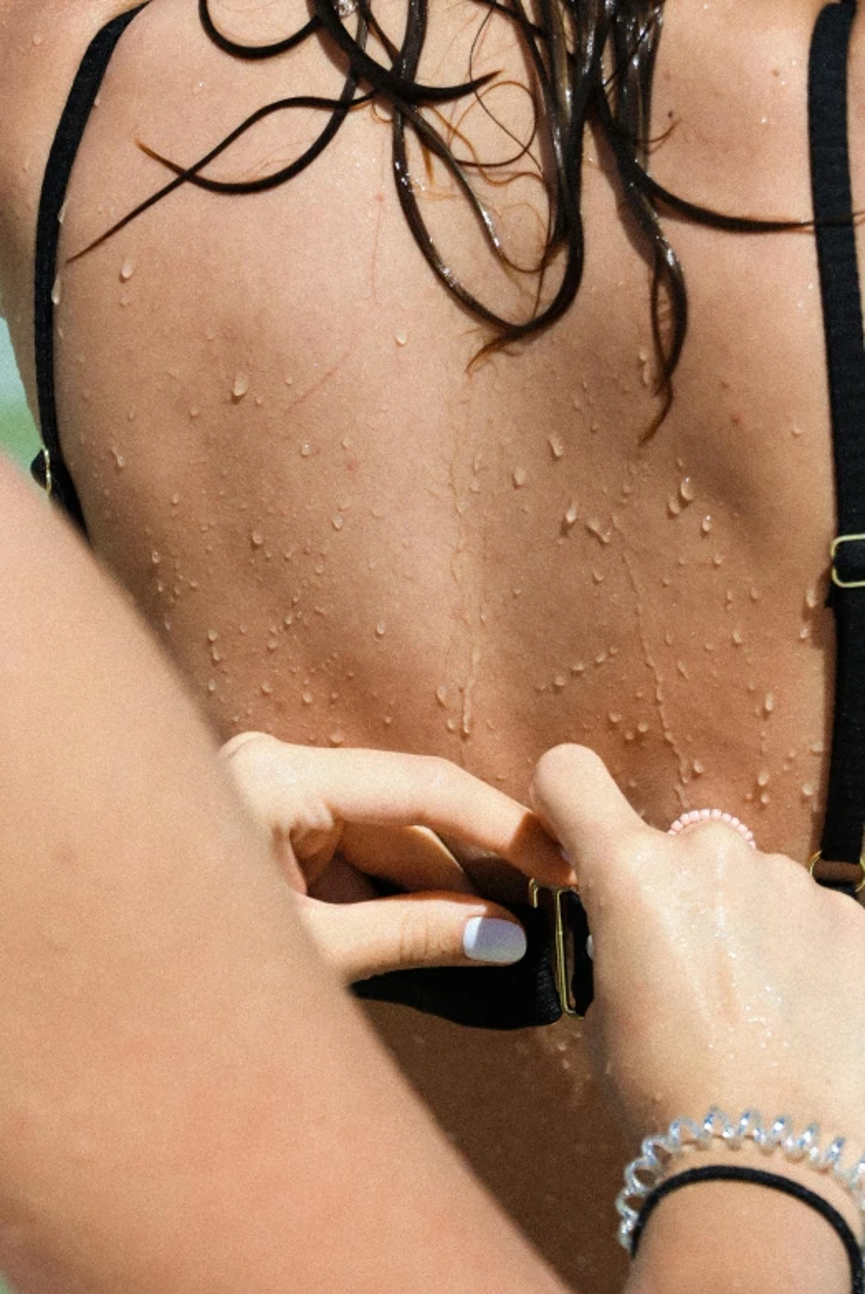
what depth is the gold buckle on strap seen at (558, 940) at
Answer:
About 19 inches.
